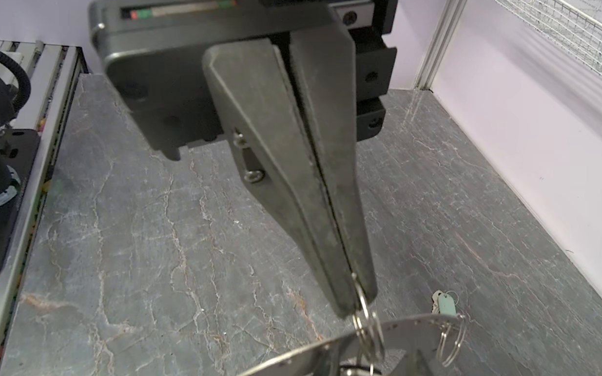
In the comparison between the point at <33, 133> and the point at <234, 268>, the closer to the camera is the point at <234, 268>.
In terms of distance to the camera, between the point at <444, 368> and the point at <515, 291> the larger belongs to the point at <515, 291>.
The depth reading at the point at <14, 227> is 415 mm.
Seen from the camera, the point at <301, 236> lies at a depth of 103 mm.
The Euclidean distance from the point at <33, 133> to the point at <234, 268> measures 307 mm.
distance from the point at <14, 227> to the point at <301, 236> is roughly 427 mm
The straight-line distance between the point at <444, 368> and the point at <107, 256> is 385 mm.
